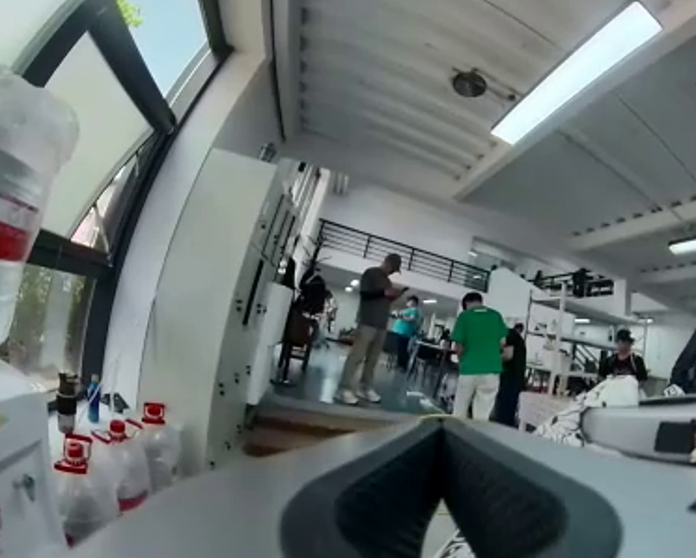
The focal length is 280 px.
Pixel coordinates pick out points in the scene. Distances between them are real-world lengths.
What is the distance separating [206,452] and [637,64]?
2.979 m

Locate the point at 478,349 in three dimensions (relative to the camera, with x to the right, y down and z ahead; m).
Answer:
(1.069, 0.612, 2.146)

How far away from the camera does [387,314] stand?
3038mm

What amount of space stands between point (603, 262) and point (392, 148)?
343.8 cm

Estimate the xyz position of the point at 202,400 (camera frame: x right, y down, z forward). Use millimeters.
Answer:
(-759, 590, 1383)

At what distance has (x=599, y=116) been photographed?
4.199ft

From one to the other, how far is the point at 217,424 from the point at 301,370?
2.467 metres

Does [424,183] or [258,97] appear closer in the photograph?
[258,97]

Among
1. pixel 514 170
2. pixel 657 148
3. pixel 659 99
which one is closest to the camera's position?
pixel 659 99

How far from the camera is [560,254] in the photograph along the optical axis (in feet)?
9.954

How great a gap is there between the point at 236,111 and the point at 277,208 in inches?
25.79

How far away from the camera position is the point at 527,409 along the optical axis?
209.3 centimetres

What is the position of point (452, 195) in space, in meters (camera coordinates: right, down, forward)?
(1.091, -0.932, 2.842)

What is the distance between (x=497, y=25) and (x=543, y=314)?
322.6cm

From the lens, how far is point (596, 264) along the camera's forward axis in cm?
297.2

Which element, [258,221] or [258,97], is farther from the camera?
[258,97]

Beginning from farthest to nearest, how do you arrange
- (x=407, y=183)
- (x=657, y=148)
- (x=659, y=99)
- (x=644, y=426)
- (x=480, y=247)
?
(x=480, y=247) > (x=407, y=183) > (x=657, y=148) > (x=659, y=99) > (x=644, y=426)

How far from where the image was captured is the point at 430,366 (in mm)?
4319

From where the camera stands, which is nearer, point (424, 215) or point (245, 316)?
point (245, 316)

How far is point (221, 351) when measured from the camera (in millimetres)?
1443

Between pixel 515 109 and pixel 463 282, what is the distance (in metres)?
3.917

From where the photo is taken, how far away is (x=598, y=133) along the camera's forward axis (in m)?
1.405

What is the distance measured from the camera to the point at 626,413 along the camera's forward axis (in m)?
0.102
